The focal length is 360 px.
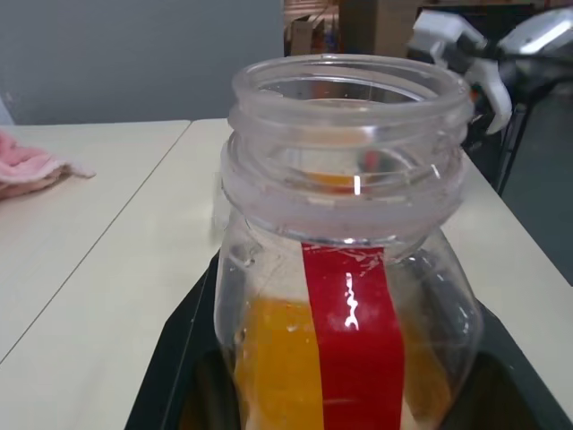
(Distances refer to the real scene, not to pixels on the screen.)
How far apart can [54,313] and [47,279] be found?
0.171ft

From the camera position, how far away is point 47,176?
0.488m

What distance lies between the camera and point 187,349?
6.1cm

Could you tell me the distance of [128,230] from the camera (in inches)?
14.91

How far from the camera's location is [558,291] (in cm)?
27.7

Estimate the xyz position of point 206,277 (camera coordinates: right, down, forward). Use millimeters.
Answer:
(-17, 13, 73)

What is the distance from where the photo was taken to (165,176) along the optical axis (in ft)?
1.561

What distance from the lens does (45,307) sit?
297 mm

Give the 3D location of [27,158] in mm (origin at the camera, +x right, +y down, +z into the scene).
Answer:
(-370, -81, 499)

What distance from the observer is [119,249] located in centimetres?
35.3

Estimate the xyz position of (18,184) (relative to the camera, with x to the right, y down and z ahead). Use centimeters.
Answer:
(-35.5, -4.0, 46.2)

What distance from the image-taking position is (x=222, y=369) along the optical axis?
0.208ft

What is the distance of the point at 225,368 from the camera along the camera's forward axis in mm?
64
